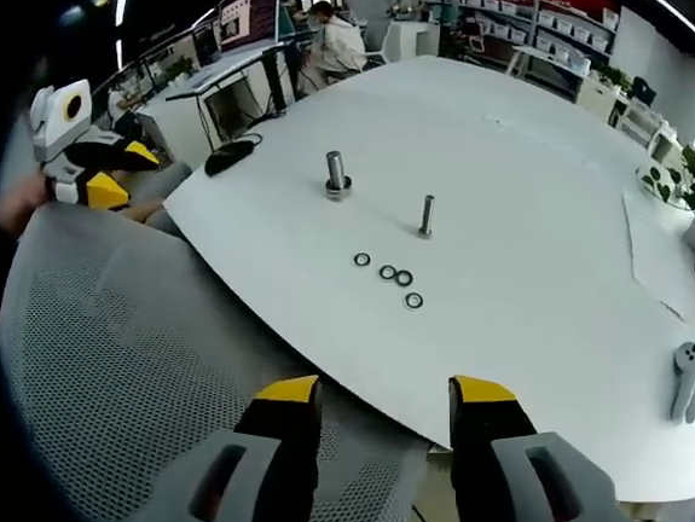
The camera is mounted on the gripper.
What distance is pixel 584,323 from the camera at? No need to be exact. 20 cm.
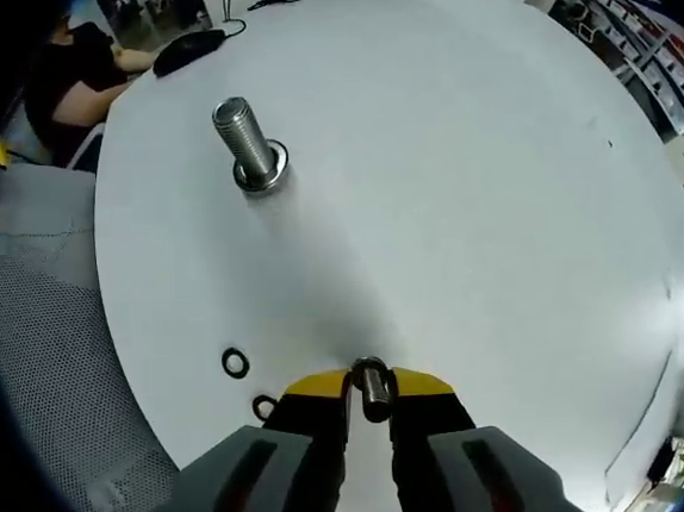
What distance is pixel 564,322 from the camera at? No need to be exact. 13 cm.
